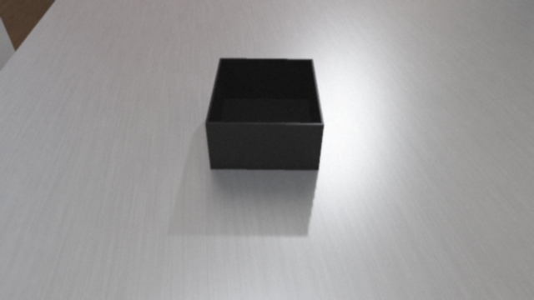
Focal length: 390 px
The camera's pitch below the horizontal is 39 degrees.
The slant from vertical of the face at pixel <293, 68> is 0 degrees.
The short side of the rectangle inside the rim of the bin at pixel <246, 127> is 8.1 centimeters.
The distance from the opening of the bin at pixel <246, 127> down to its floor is 4.2 centimeters.
